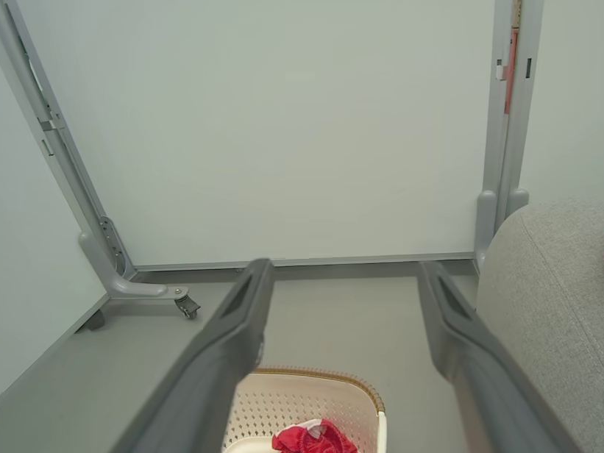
The spot at pixel (564, 117) — depth in mm?
672 mm.
What's the depth of the spot at pixel (548, 225) in this frame in mm?
418 mm.
camera to the spot at pixel (162, 353) distance pls
In mm, please.
838 mm.
Can you tell how far the spot at pixel (554, 217) is from the camera in mm?
425 mm.
Report the depth value at the spot at pixel (155, 274). In mm, please.
1105 mm.
Quick one: depth of the spot at pixel (8, 121) in mm?
731 mm.
is the camera less than 340 mm away from the spot at pixel (586, 175)
No.
Estimate how far the spot at pixel (548, 225) lies from the spot at pixel (162, 353) in the physical scene. In mm, please.
803 mm.
